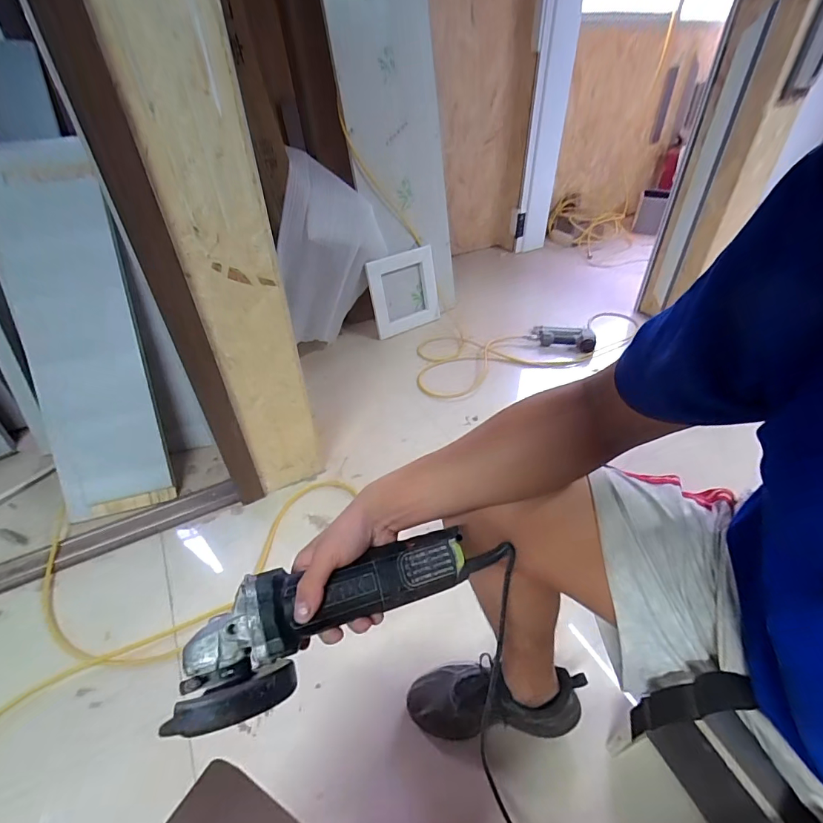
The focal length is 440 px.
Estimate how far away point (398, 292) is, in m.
1.83
